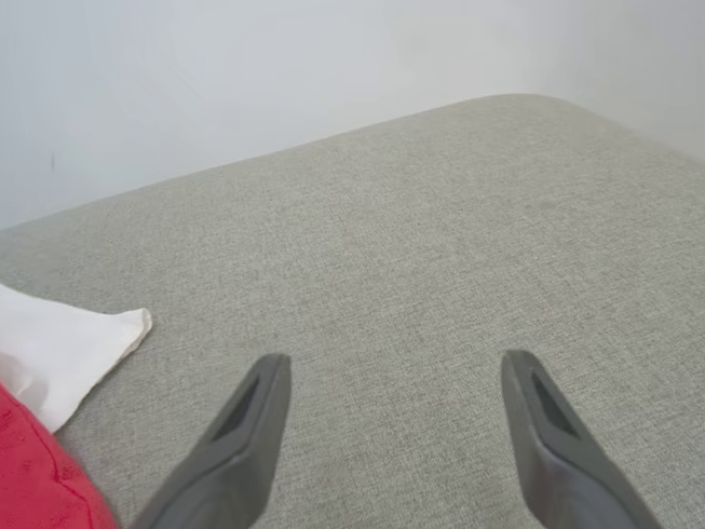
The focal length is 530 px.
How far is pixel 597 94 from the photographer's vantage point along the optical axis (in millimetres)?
660

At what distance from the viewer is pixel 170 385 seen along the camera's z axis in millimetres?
221

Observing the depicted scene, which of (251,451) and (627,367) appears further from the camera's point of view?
(627,367)

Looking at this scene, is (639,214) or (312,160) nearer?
(639,214)

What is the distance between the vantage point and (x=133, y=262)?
313mm

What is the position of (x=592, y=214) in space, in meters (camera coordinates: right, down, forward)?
(0.127, -0.027, 0.275)

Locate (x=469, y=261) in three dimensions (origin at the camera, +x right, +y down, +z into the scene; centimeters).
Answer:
(5.7, -0.2, 25.5)

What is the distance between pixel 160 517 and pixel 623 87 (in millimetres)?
741

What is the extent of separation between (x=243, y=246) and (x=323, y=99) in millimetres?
349

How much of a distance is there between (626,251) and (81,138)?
0.54 meters

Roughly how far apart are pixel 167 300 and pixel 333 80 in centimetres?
40.1

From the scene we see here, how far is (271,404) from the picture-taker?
0.306ft

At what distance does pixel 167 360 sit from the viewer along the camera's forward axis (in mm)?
235

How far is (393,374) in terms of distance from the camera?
20.4 cm

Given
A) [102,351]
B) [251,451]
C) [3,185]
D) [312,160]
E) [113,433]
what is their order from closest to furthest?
[251,451] < [113,433] < [102,351] < [312,160] < [3,185]

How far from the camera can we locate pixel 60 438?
0.685ft

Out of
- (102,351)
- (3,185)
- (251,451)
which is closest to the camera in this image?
(251,451)

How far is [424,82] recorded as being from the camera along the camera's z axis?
2.039 ft

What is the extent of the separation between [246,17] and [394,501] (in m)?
0.52

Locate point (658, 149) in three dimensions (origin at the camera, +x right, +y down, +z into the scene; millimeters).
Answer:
(202, -77, 344)

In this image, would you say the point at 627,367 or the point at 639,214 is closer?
the point at 627,367

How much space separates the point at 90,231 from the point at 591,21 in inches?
22.46

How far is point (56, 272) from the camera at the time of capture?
0.32m
